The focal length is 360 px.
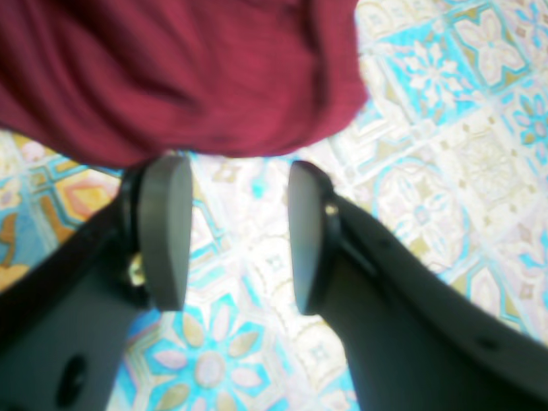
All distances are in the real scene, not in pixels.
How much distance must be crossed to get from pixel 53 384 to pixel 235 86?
0.632ft

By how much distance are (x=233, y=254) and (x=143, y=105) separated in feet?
0.31

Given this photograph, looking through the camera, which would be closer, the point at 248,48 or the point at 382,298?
the point at 382,298

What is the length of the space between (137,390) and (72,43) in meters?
0.18

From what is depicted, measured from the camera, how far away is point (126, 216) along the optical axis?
0.09 meters

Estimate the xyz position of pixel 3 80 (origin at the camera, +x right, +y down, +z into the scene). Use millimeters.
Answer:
(-130, -61, 160)

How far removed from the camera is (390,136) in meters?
0.27

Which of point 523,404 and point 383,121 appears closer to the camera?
point 523,404

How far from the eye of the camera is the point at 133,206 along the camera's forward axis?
0.287 ft

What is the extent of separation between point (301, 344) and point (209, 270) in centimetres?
6.6

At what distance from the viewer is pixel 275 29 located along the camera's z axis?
0.819ft

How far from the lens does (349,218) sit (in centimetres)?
8.9

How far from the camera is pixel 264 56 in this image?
9.42 inches

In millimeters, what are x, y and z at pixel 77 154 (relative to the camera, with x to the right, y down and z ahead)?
(-99, -26, 172)

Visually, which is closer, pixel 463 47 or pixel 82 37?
pixel 82 37

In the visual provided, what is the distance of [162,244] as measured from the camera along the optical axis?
86 millimetres

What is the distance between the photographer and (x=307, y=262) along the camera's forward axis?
3.85 inches

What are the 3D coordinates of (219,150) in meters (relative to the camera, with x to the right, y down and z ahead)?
(-0.032, -0.031, 0.206)

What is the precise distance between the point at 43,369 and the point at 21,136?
5.85 inches

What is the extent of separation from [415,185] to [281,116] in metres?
0.11

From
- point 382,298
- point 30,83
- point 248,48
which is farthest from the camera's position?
point 248,48

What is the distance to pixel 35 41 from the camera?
0.556 feet

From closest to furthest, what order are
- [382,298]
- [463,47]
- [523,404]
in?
[523,404] → [382,298] → [463,47]
